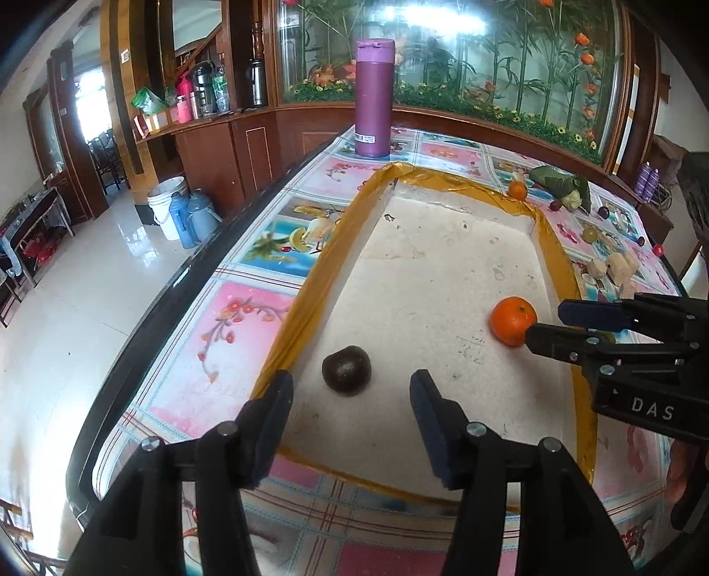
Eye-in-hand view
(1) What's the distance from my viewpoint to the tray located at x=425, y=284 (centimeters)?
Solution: 21.1cm
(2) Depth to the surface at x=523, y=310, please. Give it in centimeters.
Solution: 15.8cm
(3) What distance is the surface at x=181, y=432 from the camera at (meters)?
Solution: 0.130m
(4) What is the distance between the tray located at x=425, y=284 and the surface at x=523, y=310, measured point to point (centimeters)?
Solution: 8.1cm
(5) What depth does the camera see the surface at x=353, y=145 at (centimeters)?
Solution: 44.5cm
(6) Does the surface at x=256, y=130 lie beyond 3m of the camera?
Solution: no
